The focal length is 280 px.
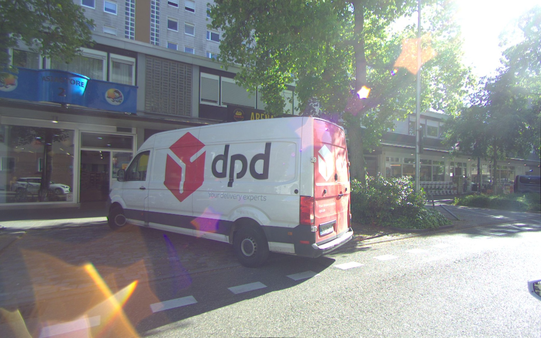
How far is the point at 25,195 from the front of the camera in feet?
35.3

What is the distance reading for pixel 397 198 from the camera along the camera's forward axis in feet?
28.4

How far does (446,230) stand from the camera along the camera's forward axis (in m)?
8.09

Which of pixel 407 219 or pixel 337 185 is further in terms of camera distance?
pixel 407 219

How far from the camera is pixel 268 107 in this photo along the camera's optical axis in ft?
39.5

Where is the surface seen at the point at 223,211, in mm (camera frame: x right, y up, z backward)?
(-911, -722, -5090)

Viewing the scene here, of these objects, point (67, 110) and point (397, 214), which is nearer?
point (397, 214)

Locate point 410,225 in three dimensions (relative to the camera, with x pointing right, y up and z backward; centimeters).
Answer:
(405, -155, -817)

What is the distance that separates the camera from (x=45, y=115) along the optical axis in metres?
10.8

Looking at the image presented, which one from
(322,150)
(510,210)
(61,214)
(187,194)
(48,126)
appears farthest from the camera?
(510,210)

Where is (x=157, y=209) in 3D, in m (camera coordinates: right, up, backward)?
(-2.58, -0.83, -6.21)

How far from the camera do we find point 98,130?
12.2m

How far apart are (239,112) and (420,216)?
28.1 ft

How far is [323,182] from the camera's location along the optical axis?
15.1 feet

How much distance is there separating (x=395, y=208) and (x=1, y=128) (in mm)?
14443

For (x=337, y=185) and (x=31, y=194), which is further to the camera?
(x=31, y=194)

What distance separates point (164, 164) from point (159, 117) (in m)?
5.73

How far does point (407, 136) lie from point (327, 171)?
21467mm

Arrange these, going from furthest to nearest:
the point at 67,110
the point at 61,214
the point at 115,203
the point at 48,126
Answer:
the point at 48,126, the point at 67,110, the point at 61,214, the point at 115,203

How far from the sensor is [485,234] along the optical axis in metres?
7.34

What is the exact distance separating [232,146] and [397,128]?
21.0 metres

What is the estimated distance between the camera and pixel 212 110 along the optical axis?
14.5 meters

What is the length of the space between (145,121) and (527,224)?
14.6 m
